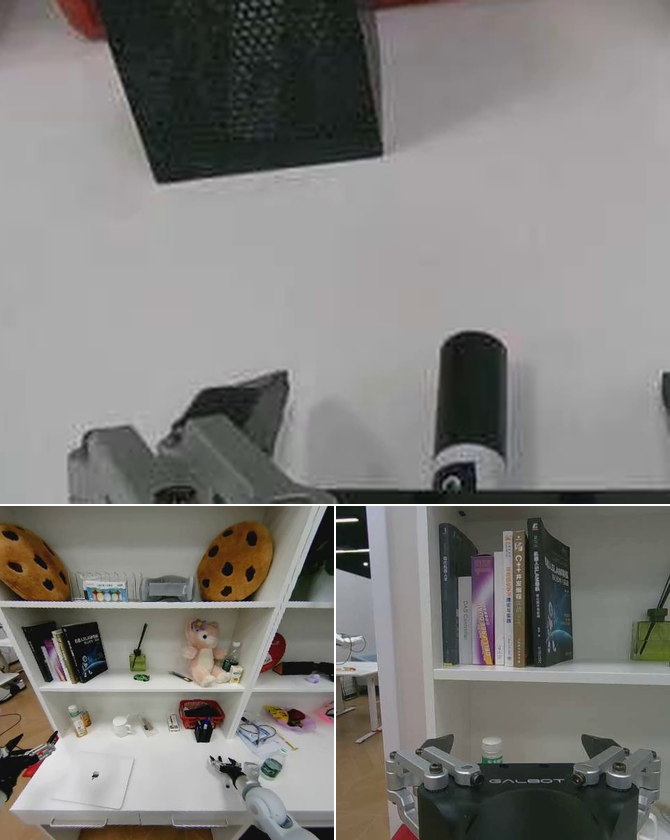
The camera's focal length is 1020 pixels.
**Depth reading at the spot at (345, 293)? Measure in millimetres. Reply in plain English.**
From the lens, the spot at (345, 293) is about 265 mm away.

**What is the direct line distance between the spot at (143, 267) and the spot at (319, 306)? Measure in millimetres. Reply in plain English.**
The direct distance between the spot at (143, 267) and the spot at (319, 306) works out to 55 mm.

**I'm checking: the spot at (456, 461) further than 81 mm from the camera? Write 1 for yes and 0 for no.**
1

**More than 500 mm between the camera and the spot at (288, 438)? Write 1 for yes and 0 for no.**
0

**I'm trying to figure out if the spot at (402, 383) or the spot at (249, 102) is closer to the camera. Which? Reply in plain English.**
Weighing the spot at (402, 383) against the spot at (249, 102) for camera distance, the nearer is the spot at (402, 383).

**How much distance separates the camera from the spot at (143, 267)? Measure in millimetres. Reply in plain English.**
Looking through the camera, the spot at (143, 267) is about 287 mm away.

